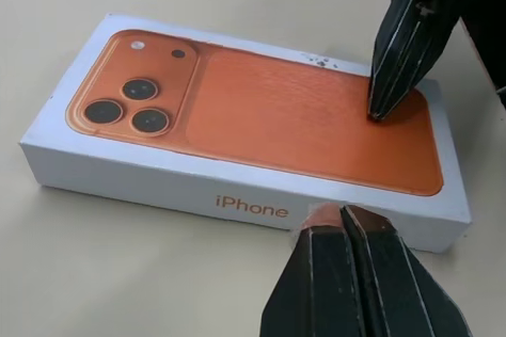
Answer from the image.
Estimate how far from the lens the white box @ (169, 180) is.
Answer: Maybe 162 millimeters.
